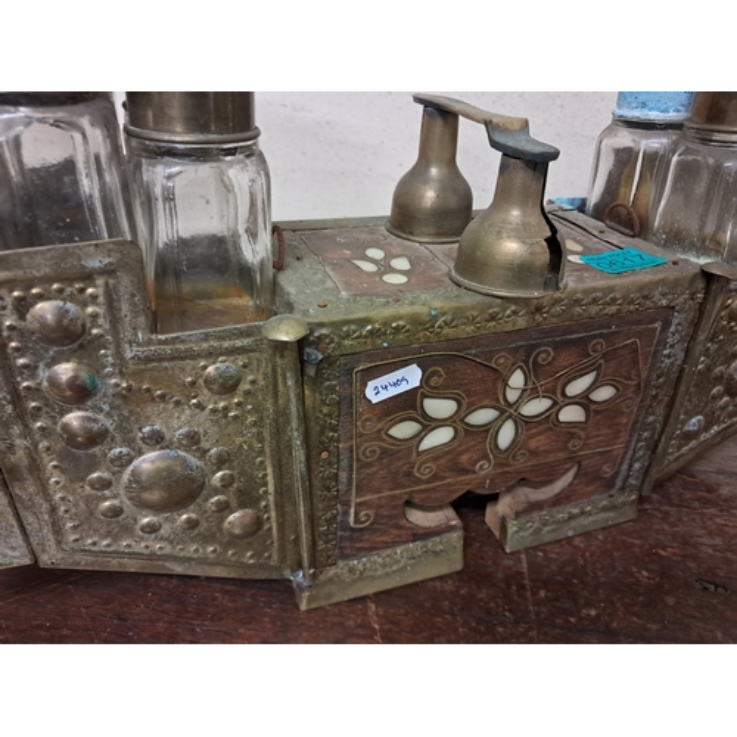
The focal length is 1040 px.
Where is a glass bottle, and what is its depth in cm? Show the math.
Position in the image: (199, 208)
Edges: (184, 93), (217, 326)
Size in pixels = sqrt((217 - 184)^2 + (326 - 93)^2) = 235 px
True size ≈ 12.0 cm
Depth = focal length * true size / size in pixels = 1040 * 12.0 / 235 = 53.1 cm
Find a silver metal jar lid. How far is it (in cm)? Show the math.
Position in the image: (192, 117)
Edges: (127, 114), (254, 118)
Size in pixels = sqrt((254 - 127)^2 + (118 - 114)^2) = 127 px
True size ≈ 6.1 cm
Depth = focal length * true size / size in pixels = 1040 * 6.1 / 127 = 50.0 cm
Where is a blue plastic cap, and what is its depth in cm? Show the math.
Position in the image: (653, 106)
Edges: (615, 108), (690, 106)
Size in pixels = sqrt((690 - 615)^2 + (108 - 106)^2) = 75 px
True size ≈ 4.7 cm
Depth = focal length * true size / size in pixels = 1040 * 4.7 / 75 = 65.2 cm
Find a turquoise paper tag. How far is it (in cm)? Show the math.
Position in the image: (624, 261)
Edges: (581, 260), (666, 260)
Size in pixels = 666 - 581 = 85 px
True size ≈ 4.9 cm
Depth = focal length * true size / size in pixels = 1040 * 4.9 / 85 = 60.0 cm
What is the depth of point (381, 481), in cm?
56.9
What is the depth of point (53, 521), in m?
0.541
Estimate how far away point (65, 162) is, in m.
0.511
